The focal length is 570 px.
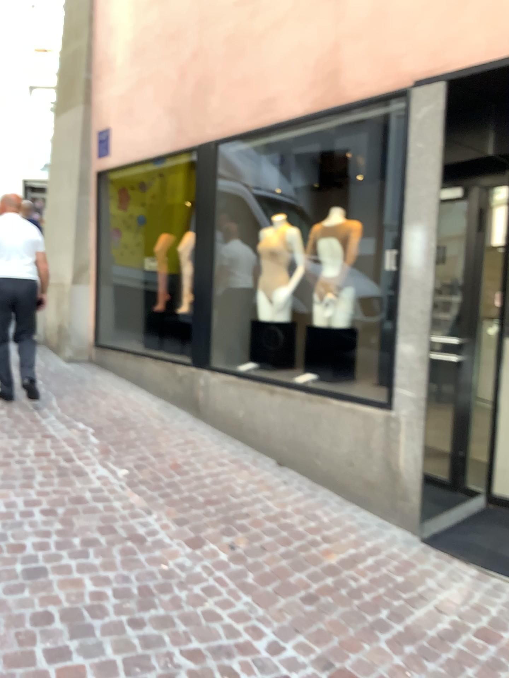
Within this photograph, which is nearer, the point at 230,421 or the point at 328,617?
the point at 328,617

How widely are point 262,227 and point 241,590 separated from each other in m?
2.93

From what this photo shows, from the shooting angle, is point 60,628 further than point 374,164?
No

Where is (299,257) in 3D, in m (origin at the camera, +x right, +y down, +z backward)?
(0.36, -0.65, -4.66)

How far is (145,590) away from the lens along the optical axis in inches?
96.0

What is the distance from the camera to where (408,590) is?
268 centimetres

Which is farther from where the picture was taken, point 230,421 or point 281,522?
point 230,421

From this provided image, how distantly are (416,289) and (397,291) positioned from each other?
21 centimetres

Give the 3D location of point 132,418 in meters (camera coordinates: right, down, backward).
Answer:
(-0.98, 0.65, -4.58)

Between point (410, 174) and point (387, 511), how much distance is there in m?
1.91

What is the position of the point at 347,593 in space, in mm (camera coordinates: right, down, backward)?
(418, 1168, -2609)

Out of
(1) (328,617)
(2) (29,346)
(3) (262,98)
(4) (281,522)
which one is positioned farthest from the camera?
(2) (29,346)

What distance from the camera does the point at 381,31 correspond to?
10.9 feet

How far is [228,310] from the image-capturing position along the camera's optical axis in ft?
15.9

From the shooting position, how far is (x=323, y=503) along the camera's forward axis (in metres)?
3.47

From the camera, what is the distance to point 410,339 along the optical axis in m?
3.23

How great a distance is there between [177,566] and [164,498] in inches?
27.5

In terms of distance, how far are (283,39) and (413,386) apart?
2.50 metres

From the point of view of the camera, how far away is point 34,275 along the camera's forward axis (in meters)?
4.58

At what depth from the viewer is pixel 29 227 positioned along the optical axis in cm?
457

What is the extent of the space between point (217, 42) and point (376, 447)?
3.28 metres

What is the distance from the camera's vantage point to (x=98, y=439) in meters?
4.05

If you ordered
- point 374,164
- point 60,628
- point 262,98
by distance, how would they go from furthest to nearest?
point 374,164, point 262,98, point 60,628
